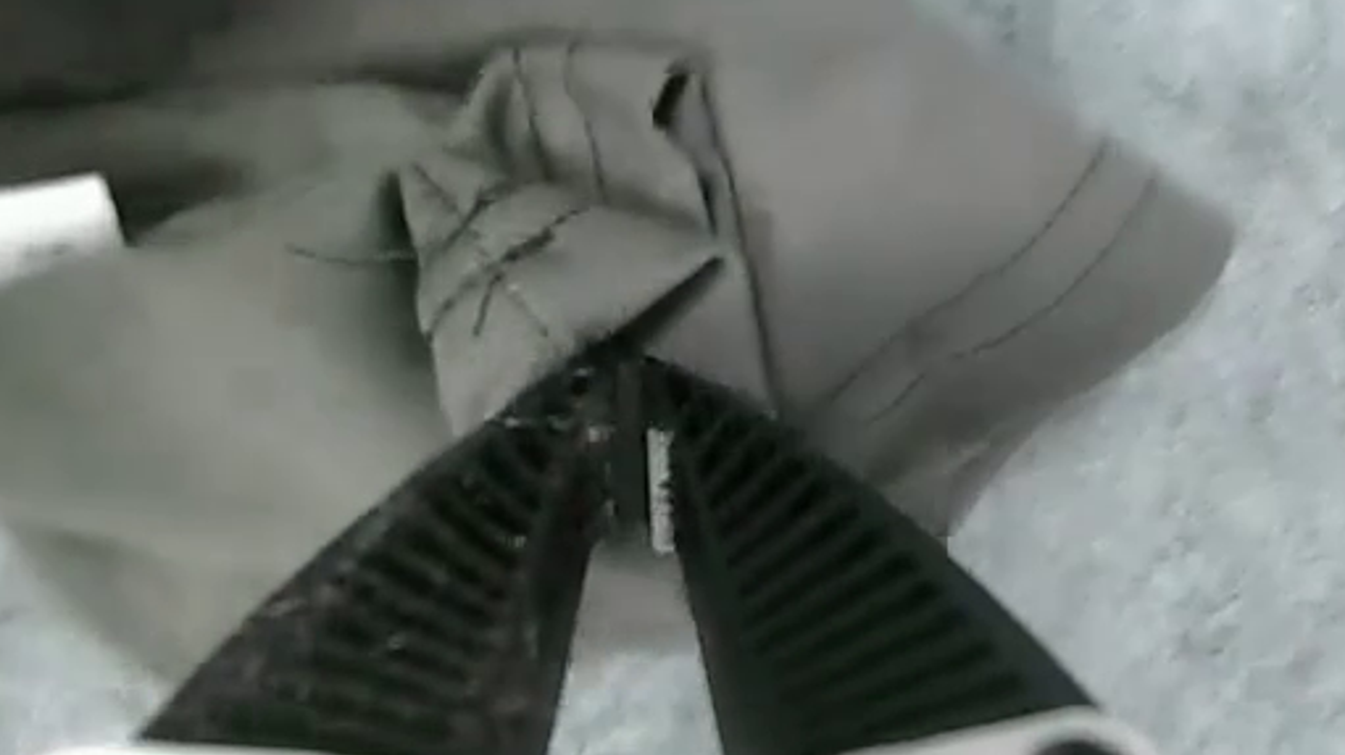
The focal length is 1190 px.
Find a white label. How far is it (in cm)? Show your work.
Pixel: (3, 235)
Endpoints: (14, 187), (41, 272)
Span in the image = √((41 − 14)² + (272 − 187)²) = 89 px
Physical span ≈ 1.1 cm
Depth = focal length × physical span / span in the image = 1190 × 1.1 / 89 = 14.7 cm
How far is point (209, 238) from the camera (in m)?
0.150
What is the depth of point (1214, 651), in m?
0.198
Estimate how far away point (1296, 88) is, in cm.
15.8
